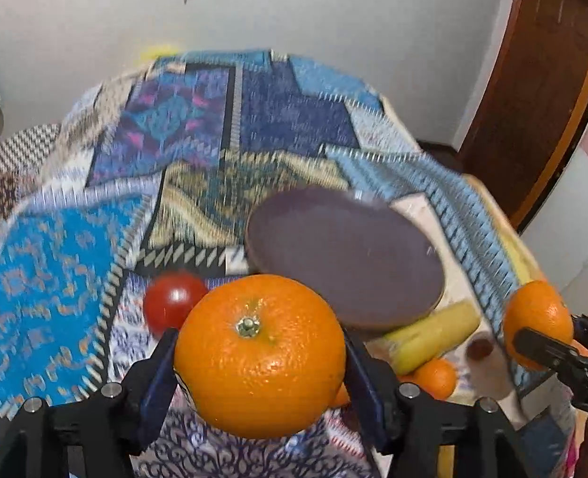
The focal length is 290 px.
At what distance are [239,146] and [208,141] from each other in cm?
4.5

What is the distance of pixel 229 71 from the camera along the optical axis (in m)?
0.473

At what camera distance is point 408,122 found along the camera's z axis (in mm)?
1799

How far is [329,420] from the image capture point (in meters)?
0.154

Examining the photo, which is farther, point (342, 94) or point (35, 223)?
point (342, 94)

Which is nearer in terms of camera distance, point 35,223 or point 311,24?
point 35,223

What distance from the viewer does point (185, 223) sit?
0.257 m

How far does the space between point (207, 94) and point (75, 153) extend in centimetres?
23.8

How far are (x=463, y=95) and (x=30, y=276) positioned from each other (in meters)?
2.460

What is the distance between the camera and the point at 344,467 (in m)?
0.128

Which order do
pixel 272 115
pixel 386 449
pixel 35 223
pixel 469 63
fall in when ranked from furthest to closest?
pixel 469 63 → pixel 272 115 → pixel 35 223 → pixel 386 449

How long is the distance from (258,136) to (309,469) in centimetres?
40.4

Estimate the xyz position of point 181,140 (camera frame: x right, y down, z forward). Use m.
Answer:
(-0.149, -0.136, 0.356)

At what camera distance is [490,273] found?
27.8 cm

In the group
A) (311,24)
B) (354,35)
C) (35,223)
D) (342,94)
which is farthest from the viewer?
(354,35)

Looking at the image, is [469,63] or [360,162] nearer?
[360,162]

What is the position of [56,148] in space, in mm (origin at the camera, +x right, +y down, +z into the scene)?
(-474, -198, 423)

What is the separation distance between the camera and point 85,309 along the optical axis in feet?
0.583

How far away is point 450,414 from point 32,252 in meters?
0.335

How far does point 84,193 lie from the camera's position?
0.996 ft

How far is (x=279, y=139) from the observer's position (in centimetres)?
41.7

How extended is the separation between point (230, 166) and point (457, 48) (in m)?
1.997

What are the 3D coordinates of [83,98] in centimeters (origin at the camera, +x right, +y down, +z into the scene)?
(-46.9, -33.7, 47.7)
